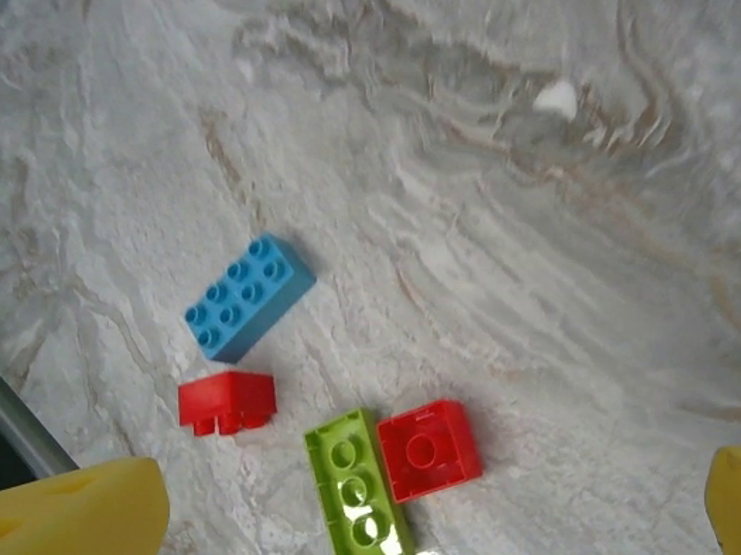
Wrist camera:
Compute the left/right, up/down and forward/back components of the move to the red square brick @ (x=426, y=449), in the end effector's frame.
Left 0.2 cm, down 8.6 cm, forward 9.8 cm
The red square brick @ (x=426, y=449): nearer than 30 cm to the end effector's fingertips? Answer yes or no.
Yes
